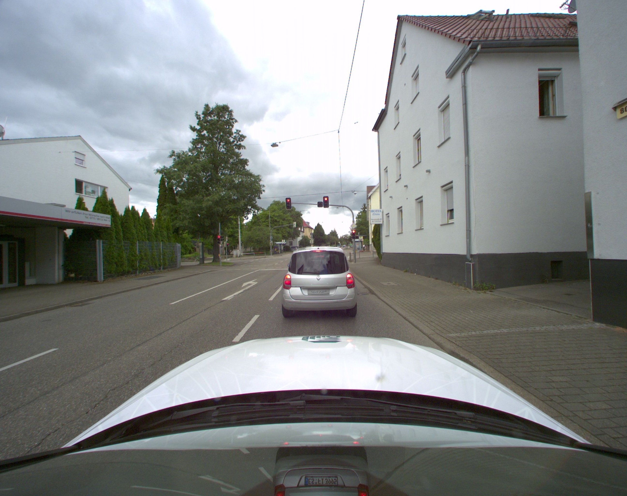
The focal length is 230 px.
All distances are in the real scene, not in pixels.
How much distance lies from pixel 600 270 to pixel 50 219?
16318mm

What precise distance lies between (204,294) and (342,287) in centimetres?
586

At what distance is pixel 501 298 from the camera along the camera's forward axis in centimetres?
577

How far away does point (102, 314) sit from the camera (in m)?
6.23

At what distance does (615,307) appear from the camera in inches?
145

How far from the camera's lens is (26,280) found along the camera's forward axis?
37.4 feet

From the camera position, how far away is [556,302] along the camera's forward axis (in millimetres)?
5137

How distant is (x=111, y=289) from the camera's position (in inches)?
398

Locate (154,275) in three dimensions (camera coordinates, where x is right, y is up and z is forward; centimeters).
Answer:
(-1072, -183, 1535)

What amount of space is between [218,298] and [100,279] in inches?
370

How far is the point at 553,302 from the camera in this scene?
5.16 meters

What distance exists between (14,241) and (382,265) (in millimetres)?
19505

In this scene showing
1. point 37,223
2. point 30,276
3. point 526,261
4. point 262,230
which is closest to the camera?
point 526,261

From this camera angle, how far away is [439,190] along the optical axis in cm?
886

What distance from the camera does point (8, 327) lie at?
5.47 metres

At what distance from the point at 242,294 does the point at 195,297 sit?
5.04 feet

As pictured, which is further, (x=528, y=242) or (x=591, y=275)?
(x=528, y=242)

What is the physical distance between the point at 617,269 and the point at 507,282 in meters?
3.51

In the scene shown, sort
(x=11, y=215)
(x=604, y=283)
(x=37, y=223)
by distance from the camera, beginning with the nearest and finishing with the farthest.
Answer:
(x=604, y=283) → (x=11, y=215) → (x=37, y=223)

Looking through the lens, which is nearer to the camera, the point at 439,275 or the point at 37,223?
the point at 439,275

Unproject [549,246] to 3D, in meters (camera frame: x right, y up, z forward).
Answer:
(6.91, -0.01, 7.01)

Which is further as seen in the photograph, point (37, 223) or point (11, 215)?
point (37, 223)

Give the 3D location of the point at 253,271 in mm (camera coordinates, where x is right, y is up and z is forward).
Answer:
(-4504, -1704, 16429)
